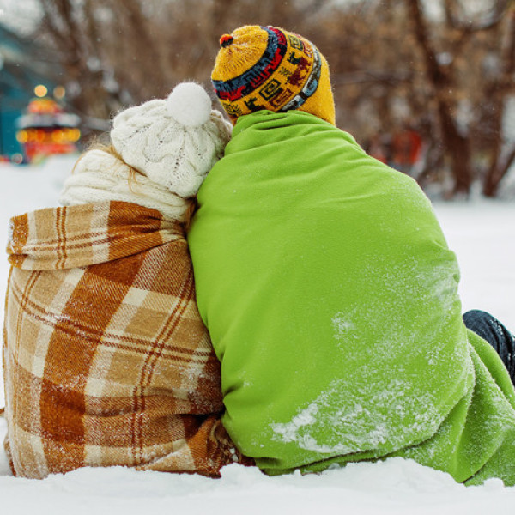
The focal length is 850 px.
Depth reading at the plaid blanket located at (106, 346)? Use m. 1.65 meters.
